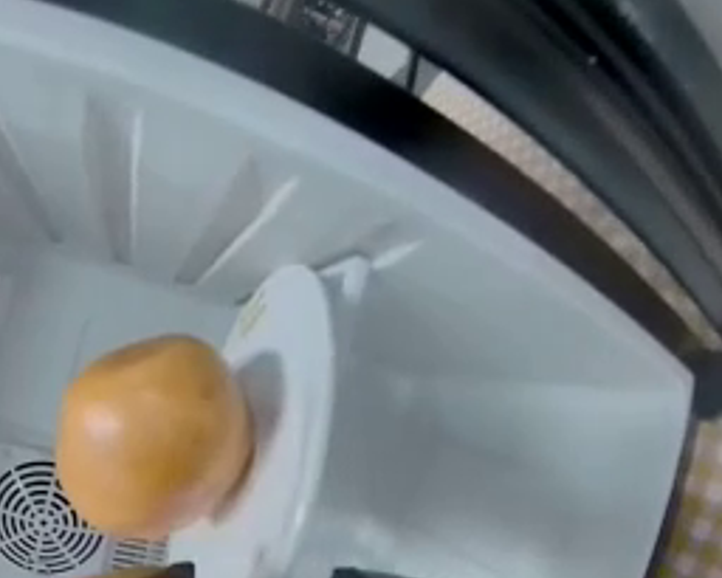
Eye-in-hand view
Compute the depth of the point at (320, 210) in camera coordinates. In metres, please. About 0.12 metres.
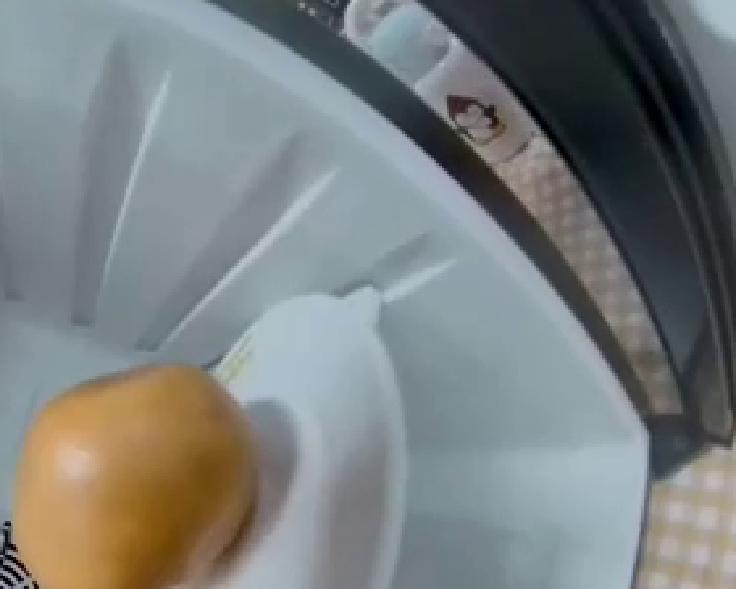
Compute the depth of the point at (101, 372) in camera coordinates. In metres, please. About 0.21 metres.
